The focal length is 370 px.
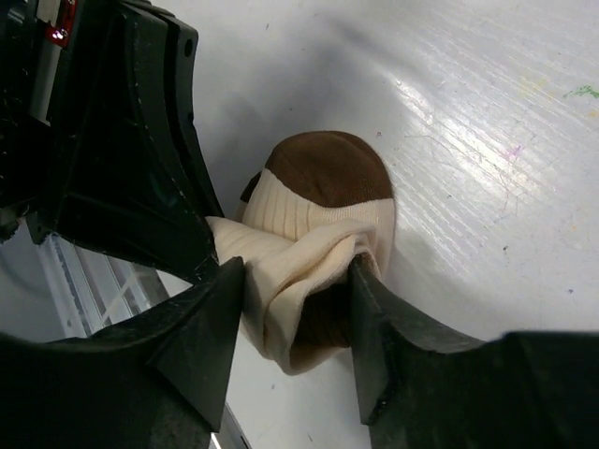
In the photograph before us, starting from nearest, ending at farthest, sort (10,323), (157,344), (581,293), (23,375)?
(23,375) < (157,344) < (581,293) < (10,323)

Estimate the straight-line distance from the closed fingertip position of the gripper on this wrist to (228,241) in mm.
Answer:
33

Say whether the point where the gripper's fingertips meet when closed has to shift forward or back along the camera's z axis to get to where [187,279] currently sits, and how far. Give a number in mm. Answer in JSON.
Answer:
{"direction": "forward", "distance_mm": 27}

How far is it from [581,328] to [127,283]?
0.255 meters

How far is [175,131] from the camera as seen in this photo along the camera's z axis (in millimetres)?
163

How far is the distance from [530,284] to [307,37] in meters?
0.166

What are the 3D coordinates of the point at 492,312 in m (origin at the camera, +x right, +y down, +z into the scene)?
(0.070, 0.034, 0.138)

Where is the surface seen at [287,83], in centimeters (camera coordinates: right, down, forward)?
(-1.1, -7.8, 20.7)

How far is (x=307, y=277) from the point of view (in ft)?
0.434

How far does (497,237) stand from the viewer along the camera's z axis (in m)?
0.141

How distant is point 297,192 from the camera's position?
0.166 metres

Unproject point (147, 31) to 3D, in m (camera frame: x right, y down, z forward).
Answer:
(-0.058, -0.069, 0.131)

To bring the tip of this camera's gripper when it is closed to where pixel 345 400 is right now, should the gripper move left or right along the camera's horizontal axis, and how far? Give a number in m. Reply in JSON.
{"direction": "right", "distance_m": 0.023}

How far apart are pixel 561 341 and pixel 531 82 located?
143mm

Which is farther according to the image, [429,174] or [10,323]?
[10,323]

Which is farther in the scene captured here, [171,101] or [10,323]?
[10,323]

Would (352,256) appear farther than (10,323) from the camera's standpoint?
No

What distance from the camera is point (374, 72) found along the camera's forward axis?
7.05 inches

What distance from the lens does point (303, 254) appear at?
0.442 feet

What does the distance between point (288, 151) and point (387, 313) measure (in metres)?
0.104

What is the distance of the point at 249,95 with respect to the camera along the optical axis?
8.74 inches

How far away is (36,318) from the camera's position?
0.308 metres

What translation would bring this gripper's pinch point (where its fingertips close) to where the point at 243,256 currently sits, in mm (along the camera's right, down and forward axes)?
(-21, -4, 2)

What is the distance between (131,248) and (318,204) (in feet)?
0.290

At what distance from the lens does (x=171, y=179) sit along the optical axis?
15.3 cm

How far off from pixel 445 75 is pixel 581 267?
9.4 cm

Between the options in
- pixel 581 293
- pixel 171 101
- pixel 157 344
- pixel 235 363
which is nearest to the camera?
pixel 157 344
